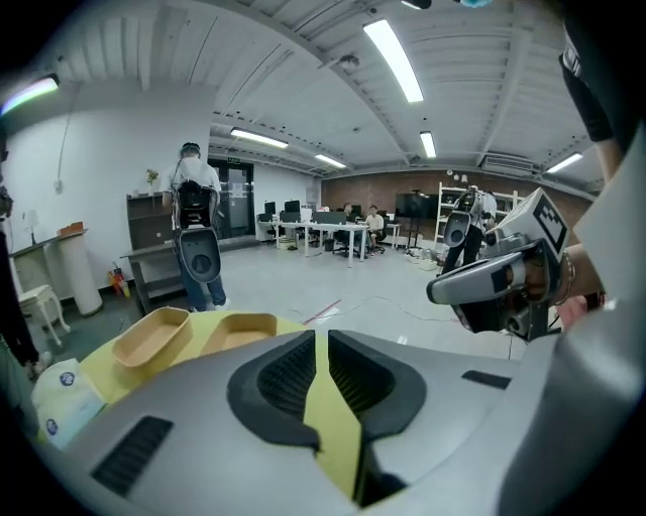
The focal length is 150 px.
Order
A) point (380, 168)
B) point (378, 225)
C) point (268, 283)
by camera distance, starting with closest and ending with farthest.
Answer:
1. point (268, 283)
2. point (378, 225)
3. point (380, 168)

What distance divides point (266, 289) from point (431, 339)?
1.86m

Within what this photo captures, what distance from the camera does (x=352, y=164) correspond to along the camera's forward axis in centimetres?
470.7

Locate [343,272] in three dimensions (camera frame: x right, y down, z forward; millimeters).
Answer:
(339, 244, 2525)

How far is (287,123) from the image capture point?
2.41m

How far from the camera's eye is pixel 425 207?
363.2 cm

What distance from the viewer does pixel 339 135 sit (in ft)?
9.54

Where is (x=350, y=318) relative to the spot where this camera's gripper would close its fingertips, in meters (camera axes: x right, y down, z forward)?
(0.249, 0.523, 1.257)

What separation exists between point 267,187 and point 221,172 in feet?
4.91

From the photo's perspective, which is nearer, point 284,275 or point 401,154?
point 284,275

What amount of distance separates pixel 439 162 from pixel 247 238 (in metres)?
6.17

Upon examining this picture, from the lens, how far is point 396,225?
416.7 cm

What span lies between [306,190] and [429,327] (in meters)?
5.66

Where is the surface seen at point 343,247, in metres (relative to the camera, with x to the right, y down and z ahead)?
(0.521, -0.276, 3.883)

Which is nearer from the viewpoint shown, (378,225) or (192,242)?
(192,242)

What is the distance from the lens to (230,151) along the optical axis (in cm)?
302.8

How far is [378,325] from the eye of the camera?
127.4 centimetres

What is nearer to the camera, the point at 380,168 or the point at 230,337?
the point at 230,337

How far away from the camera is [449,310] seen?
1.38 metres

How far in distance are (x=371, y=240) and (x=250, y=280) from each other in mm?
2714

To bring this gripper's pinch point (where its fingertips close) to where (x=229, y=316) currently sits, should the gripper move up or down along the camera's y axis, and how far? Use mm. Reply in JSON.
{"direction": "down", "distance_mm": 60}

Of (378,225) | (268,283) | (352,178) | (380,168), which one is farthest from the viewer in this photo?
(352,178)

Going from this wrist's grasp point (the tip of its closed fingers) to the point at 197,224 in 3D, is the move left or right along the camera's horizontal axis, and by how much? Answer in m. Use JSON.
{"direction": "left", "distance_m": 1.058}

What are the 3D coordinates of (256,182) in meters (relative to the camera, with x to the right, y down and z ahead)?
(-2.071, -2.351, 4.245)

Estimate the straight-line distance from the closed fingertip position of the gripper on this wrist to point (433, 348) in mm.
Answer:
1363

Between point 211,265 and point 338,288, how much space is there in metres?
1.46

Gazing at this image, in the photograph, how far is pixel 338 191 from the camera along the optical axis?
17.956ft
